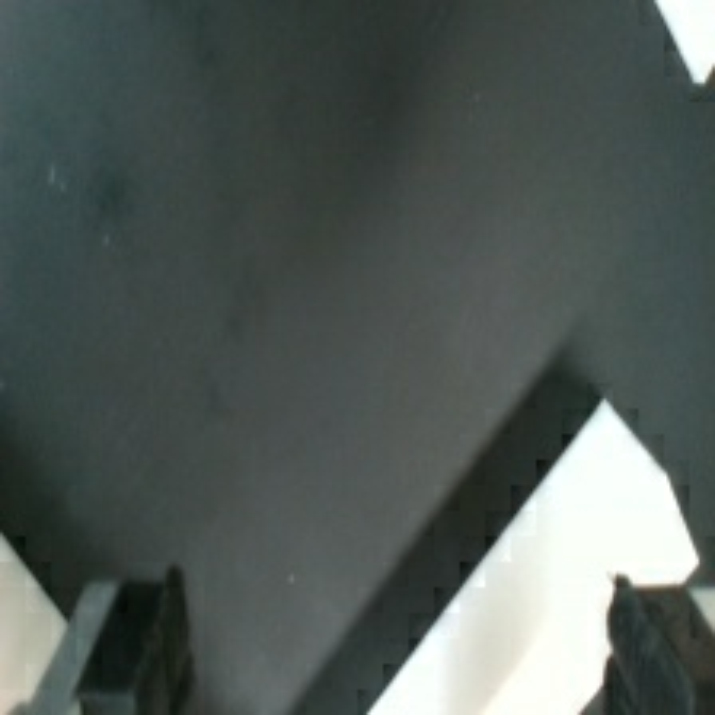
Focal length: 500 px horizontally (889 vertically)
The depth of pixel (445, 528) is 16.4 cm.
The camera depth at pixel (643, 547) is 13.7 cm.
Looking through the camera, pixel (135, 116) is about 13.1 cm away.
The estimated distance from pixel (643, 547) to pixel (68, 371) is 16.0 cm.
The depth of pixel (279, 39) is 13.1 cm.
Pixel (279, 39) and pixel (135, 116) are 3.9 cm apart.
